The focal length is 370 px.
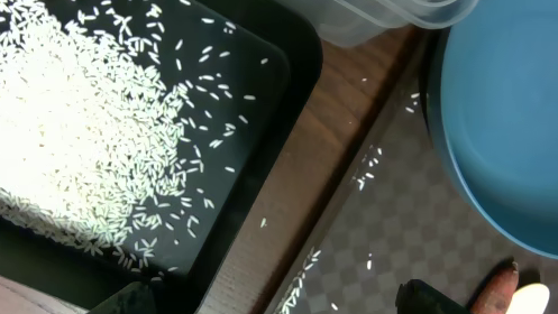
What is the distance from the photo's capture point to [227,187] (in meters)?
0.23

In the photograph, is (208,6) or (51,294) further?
(208,6)

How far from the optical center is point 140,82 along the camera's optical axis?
215 mm

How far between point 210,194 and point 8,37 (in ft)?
0.47

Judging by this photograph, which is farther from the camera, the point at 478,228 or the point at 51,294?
the point at 478,228

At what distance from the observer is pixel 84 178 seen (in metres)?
0.21

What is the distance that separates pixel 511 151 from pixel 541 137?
1.01 inches

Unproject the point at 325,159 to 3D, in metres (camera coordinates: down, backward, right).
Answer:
(0.002, -0.240, 0.030)

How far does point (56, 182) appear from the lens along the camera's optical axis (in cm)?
21.0

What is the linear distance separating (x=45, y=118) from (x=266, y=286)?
0.17 m

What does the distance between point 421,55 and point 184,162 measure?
16.8 cm

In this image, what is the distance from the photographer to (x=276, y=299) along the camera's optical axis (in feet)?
0.77

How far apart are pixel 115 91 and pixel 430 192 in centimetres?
21.2

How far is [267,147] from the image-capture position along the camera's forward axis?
0.22m

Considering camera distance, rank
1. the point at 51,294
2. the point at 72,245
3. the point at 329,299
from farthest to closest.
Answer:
the point at 329,299
the point at 72,245
the point at 51,294

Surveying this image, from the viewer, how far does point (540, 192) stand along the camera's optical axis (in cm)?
25.9

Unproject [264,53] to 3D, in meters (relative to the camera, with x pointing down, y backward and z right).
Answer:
(-0.063, -0.226, -0.009)

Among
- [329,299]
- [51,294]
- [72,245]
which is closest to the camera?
[51,294]

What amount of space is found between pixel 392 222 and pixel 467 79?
108 millimetres

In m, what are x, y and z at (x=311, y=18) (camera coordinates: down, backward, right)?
(-0.080, -0.215, 0.019)

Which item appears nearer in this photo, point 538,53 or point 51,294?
point 51,294

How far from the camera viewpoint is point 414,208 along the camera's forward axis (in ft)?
0.81

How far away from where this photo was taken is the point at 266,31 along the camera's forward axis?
0.22 metres
